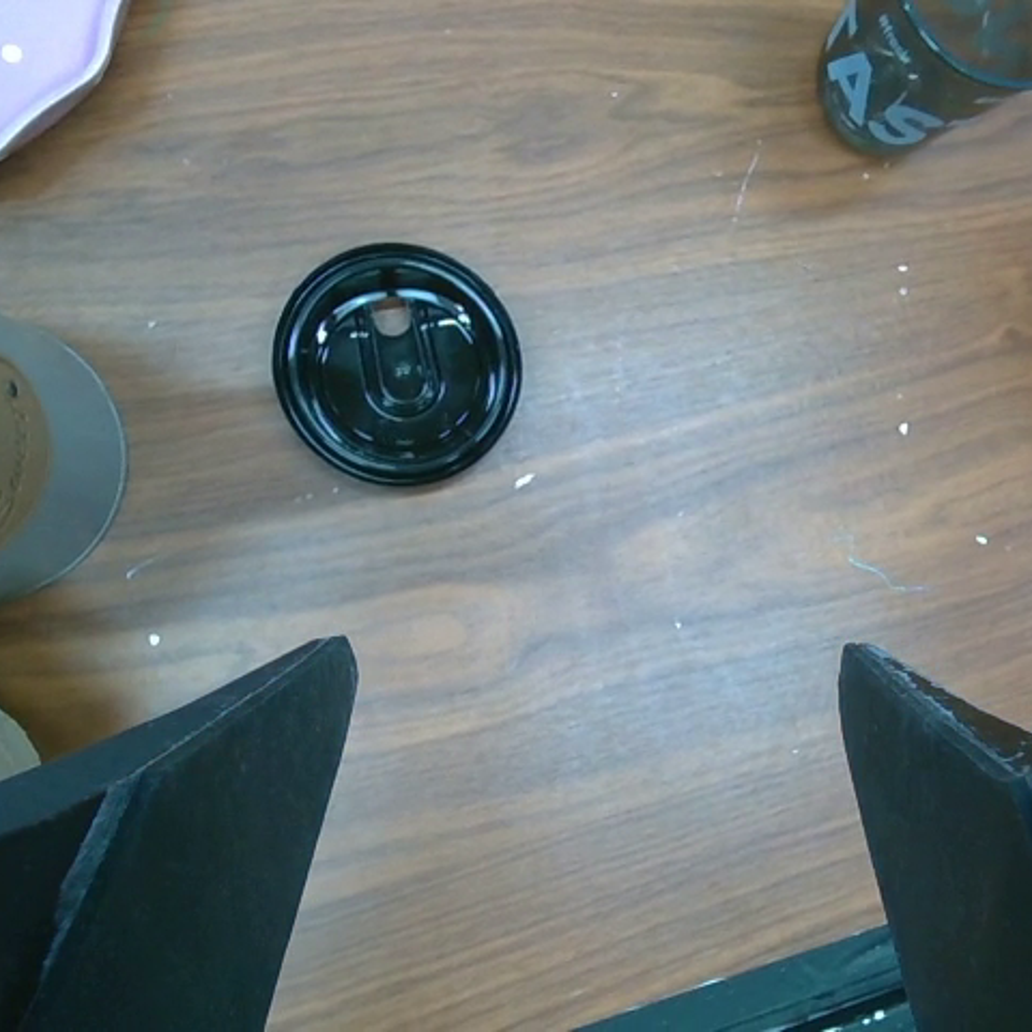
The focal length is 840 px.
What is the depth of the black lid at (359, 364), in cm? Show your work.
Real size ≈ 8.8 cm
Edge pixels: (274, 364), (519, 364)
Size in pixels = 519 - 274 = 245 px
Distance = focal length * real size / size in pixels = 840 * 8.8 / 245 = 30.2 cm
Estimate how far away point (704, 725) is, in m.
0.359
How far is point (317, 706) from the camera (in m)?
0.132
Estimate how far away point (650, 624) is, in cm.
35.5
